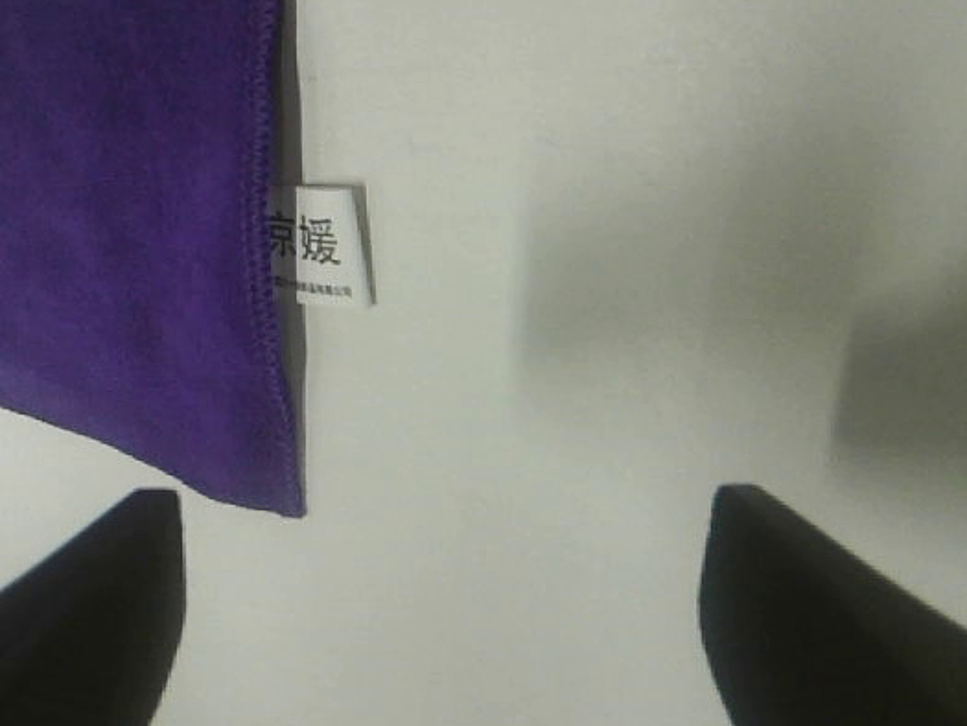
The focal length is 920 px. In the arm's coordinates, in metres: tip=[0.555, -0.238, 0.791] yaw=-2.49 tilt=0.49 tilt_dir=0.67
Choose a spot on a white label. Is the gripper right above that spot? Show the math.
White label: at (317, 247)
Going straight down, the gripper lands at: (581, 392)
Offset right in the image ≈ -0.057 m
Offset up in the image ≈ 0.018 m
Image right, in the arm's axes = (cos(yaw), sin(yaw)) = (cos(-2.49), sin(-2.49)) = (-0.795, -0.606)
Image up, in the arm's axes = (-sin(yaw), cos(yaw)) = (0.606, -0.795)
Move = offset right × image right + offset up × image up = -0.057 × (-0.795, -0.606) + 0.018 × (0.606, -0.795) = (0.056, 0.020) m
Goal = tip + move = (0.555, -0.238) + (0.056, 0.020) = (0.611, -0.218) m
Distance to move = √(0.056² + 0.020²) = 0.059 m
Lined up (within 0.02 m)? 0.059 ≥ 0.02, so no
